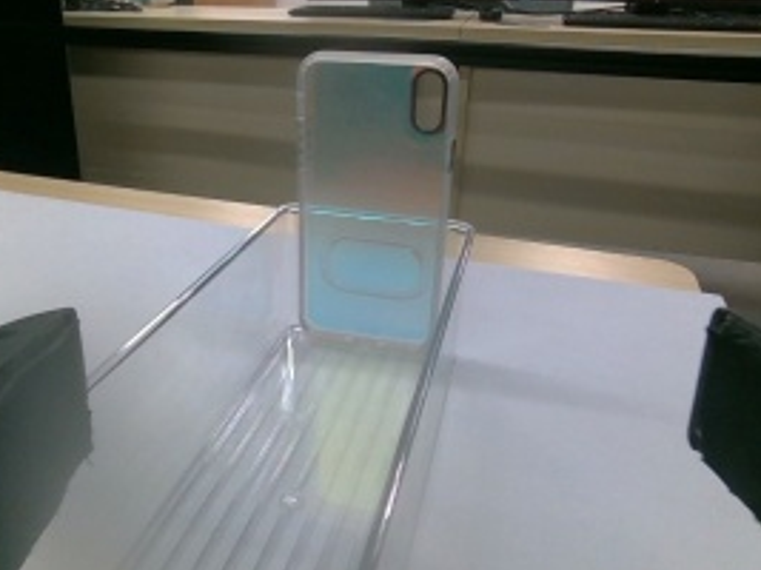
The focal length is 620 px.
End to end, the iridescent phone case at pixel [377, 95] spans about fourteen centimetres.
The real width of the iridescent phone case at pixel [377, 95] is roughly seven centimetres.
